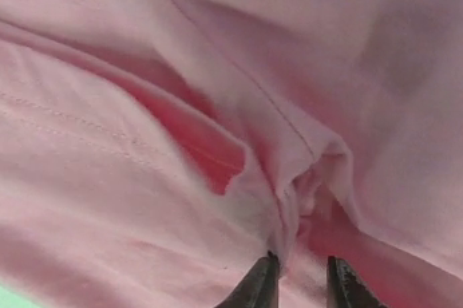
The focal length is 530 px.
Question: Fingertips to the pink t-shirt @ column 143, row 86, what's the distance, in centimeters? Digits only.
Answer: 7

